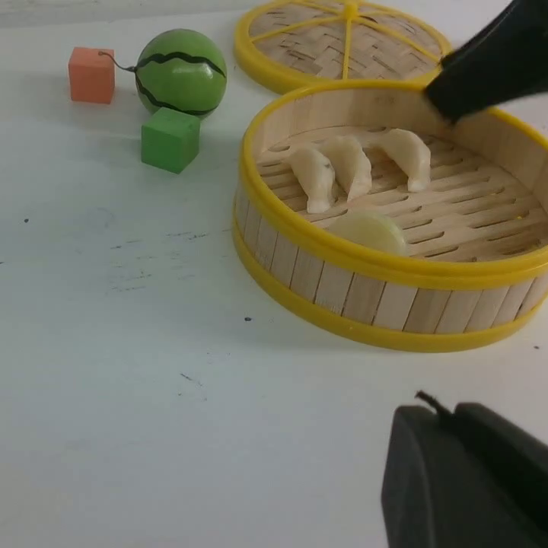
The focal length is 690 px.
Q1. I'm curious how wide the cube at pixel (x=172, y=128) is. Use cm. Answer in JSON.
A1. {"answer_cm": 4.8}

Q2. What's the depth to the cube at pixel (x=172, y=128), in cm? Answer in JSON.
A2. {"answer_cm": 52.8}

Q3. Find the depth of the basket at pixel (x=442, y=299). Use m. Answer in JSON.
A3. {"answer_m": 0.384}

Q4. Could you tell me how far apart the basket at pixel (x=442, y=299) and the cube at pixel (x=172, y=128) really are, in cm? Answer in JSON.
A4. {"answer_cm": 24.5}

